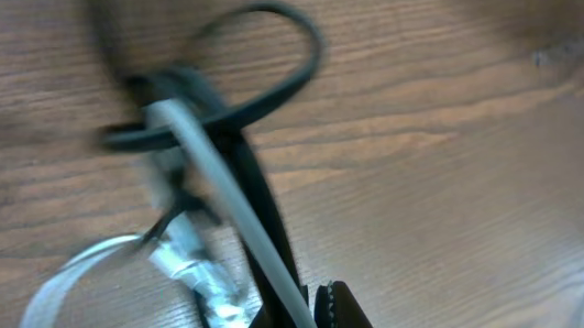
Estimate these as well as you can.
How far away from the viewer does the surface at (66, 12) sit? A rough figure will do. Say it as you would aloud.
nine inches
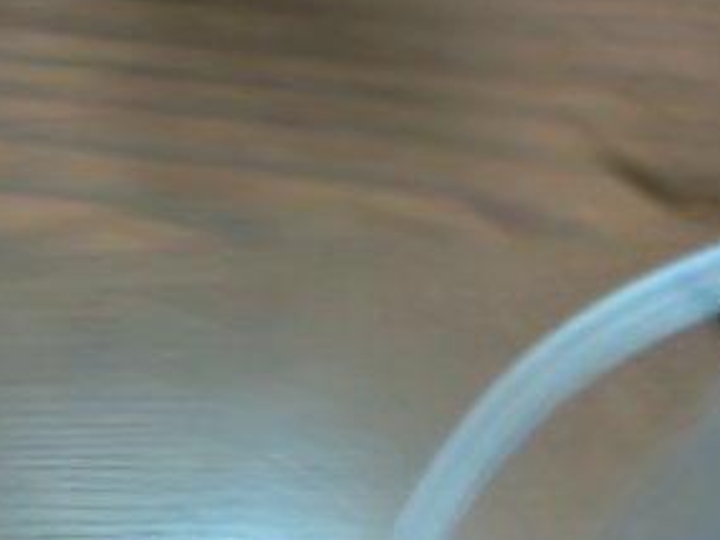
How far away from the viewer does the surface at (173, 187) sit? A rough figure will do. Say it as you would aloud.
ten inches
